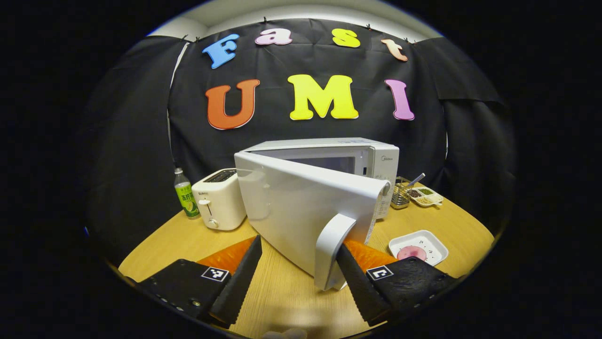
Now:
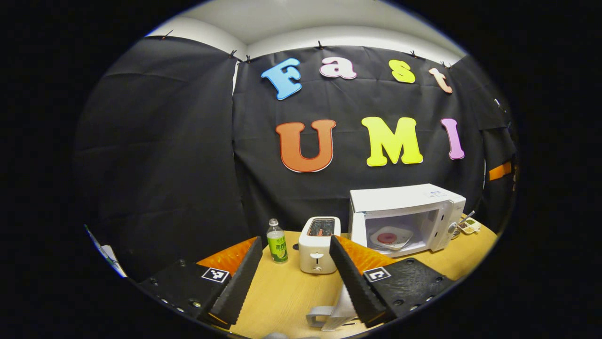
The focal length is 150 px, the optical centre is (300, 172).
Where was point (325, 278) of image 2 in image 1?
[225, 236]
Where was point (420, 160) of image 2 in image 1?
[355, 115]
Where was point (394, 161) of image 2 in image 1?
[322, 115]
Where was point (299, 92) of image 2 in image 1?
[231, 60]
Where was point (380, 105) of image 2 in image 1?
[311, 65]
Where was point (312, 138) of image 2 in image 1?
[237, 97]
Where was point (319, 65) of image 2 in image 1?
[256, 36]
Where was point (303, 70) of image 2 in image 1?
[240, 42]
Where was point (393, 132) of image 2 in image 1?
[322, 87]
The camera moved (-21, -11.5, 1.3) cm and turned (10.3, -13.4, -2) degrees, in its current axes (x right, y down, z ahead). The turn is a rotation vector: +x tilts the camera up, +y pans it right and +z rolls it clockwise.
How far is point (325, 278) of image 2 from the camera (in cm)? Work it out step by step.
In image 1: (225, 236)
Lens distortion: too large to triangulate
Estimated depth ≈ 34.8 cm
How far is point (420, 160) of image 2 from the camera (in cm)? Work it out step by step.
In image 1: (355, 115)
Lens distortion: too large to triangulate
Estimated depth ≈ 63.1 cm
